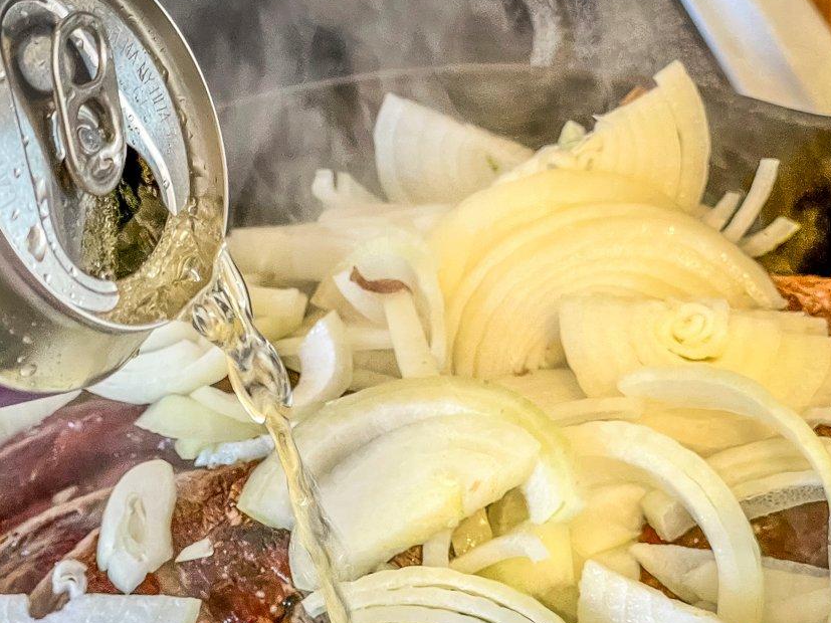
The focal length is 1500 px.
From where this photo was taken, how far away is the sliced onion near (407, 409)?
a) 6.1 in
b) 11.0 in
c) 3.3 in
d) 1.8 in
b
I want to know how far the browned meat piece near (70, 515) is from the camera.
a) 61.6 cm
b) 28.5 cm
b
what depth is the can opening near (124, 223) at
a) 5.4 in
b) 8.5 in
b
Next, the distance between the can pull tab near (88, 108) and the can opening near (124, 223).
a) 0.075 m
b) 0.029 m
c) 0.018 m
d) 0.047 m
c
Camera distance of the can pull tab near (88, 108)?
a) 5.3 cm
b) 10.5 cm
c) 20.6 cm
c
